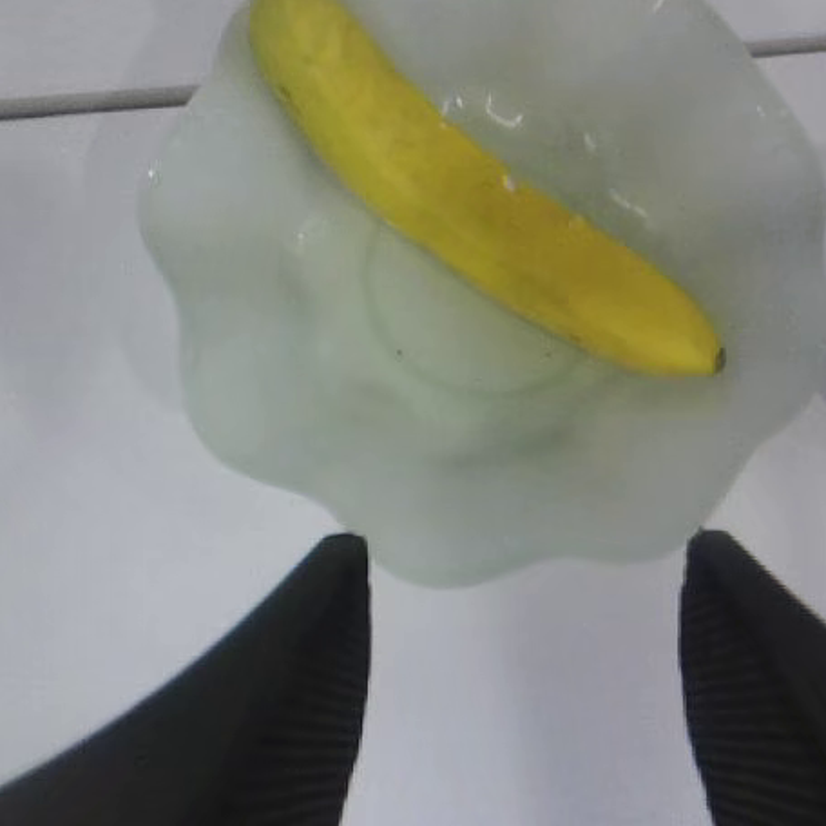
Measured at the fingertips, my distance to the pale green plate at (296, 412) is 19.9 cm.
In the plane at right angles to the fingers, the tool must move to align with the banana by 1.5 cm left and 1.3 cm up.
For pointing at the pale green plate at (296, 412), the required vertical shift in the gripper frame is down.
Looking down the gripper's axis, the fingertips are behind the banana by 19.5 cm.
